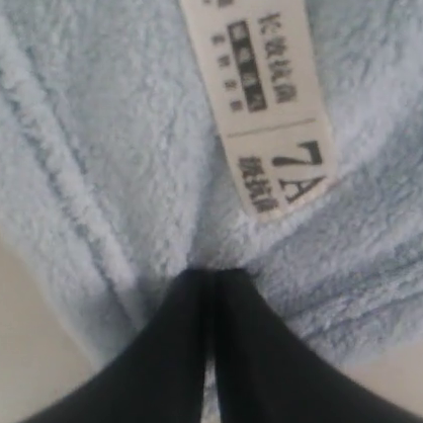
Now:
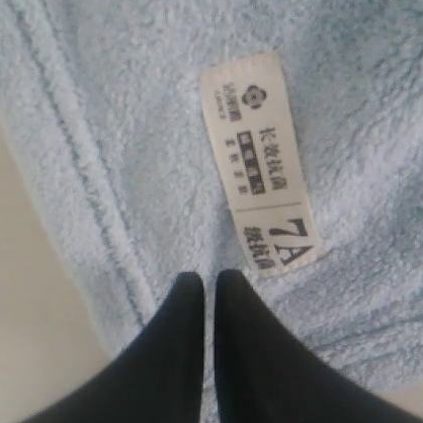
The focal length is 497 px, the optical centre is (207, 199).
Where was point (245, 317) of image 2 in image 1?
on the gripper
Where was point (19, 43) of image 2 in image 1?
out of view
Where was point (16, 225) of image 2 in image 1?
out of view
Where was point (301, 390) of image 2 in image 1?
on the gripper
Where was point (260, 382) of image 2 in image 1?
on the gripper
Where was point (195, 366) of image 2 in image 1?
on the gripper
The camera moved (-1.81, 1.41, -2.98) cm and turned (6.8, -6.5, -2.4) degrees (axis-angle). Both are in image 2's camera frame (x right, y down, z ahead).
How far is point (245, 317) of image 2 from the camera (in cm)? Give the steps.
Same point in image 1: it moves with the camera, so can't triangulate
Depth: about 9.2 cm
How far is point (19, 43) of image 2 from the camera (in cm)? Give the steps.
Same point in image 1: out of view, so can't triangulate
Depth: about 12.4 cm
